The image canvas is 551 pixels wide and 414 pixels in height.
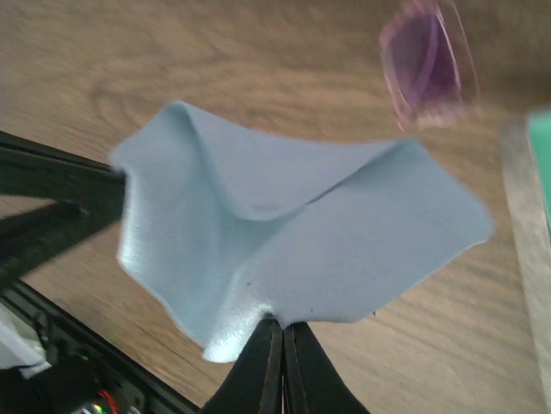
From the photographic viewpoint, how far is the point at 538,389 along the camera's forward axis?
0.21m

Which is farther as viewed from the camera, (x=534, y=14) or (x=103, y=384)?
(x=103, y=384)

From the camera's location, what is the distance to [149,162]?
12.2cm

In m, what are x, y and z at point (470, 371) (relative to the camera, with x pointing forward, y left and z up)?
(0.228, -0.128, -0.108)

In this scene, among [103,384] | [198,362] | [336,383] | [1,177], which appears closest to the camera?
[336,383]

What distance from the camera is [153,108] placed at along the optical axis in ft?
1.11

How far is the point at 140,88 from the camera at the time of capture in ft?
1.12

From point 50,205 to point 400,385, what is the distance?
0.25m

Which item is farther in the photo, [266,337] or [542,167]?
[542,167]

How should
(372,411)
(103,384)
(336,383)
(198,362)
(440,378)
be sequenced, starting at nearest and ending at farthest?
(336,383) → (440,378) → (372,411) → (198,362) → (103,384)

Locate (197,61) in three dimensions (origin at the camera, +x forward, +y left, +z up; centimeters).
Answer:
(30.3, 6.7, 12.5)

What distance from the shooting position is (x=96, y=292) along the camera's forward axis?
428 mm

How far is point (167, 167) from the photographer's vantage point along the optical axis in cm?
12.6

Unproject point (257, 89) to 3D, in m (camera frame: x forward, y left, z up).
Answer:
(0.278, 0.014, 0.092)

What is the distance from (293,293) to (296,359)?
0.079 feet

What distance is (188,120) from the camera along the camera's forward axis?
134 mm

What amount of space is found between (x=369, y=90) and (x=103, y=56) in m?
0.28

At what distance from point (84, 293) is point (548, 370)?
0.46m

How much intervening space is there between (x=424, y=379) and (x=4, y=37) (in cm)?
59.6

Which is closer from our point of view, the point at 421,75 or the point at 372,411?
the point at 421,75

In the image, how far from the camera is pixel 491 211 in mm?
210

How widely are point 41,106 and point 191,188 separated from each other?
413 millimetres

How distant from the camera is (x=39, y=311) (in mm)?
494
